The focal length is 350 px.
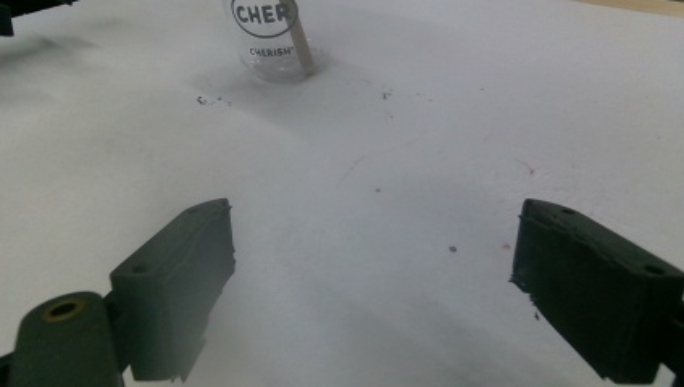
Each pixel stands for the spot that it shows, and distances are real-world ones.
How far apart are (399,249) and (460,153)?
0.230 ft

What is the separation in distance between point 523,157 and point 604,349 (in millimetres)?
132

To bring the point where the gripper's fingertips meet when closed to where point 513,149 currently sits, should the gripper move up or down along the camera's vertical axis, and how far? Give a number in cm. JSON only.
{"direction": "up", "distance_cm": 3.0}

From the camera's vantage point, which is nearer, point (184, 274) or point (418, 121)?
point (184, 274)

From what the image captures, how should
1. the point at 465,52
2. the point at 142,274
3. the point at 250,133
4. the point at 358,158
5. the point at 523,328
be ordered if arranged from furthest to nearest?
the point at 465,52, the point at 250,133, the point at 358,158, the point at 523,328, the point at 142,274

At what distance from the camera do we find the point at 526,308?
0.13 meters

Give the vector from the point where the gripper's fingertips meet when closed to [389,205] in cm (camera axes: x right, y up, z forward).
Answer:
(1.4, 0.1, 5.6)

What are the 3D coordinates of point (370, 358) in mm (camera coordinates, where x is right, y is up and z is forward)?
(10, -58, 122)

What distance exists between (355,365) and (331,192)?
83 millimetres

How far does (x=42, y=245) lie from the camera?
0.560 ft

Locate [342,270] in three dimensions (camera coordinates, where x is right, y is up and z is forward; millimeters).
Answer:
(1, -32, 147)

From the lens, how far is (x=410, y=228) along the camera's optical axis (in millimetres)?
158

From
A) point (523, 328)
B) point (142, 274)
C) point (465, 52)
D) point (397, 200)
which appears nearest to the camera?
point (142, 274)

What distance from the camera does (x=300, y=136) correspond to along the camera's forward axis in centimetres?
21.2

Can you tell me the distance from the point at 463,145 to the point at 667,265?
0.14m

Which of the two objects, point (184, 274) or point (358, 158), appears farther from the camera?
point (358, 158)

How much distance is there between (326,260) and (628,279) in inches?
4.19

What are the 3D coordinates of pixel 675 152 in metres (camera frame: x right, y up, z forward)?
(0.167, 0.020, 0.174)

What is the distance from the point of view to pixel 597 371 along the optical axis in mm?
70

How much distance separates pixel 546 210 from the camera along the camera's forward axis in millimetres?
85

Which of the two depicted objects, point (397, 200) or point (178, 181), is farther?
point (178, 181)

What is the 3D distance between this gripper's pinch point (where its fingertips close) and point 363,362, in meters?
0.05

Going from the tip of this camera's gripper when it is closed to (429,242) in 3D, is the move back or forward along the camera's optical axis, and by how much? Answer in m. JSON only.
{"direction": "forward", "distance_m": 0.040}

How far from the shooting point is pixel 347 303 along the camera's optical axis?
13.6 cm

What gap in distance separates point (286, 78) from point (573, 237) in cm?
22.6

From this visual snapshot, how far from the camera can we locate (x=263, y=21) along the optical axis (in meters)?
0.23

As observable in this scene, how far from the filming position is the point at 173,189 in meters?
0.19
